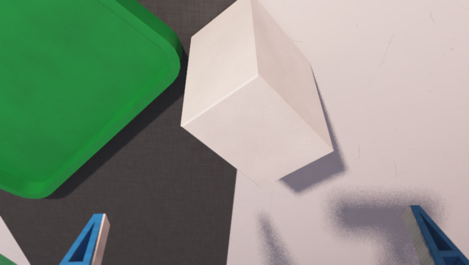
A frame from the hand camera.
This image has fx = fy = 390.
What's the left-right separation from the fingertips to the tray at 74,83? -> Left: 11.9 centimetres
gap between jaw tips and the box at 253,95? -> 6.7 centimetres
Which way is the surface at 42,68 from the gripper, left or right? -> Left
After going 7 centimetres forward, am I still short of the tray? (yes/no) -> Yes
How far is the surface at 75,73 displaced sideways from the gripper fingers? -> Left: 11.6 centimetres
Where does the surface at 376,244 sit laterally compared with the fingertips? -> Right: 16.3 centimetres
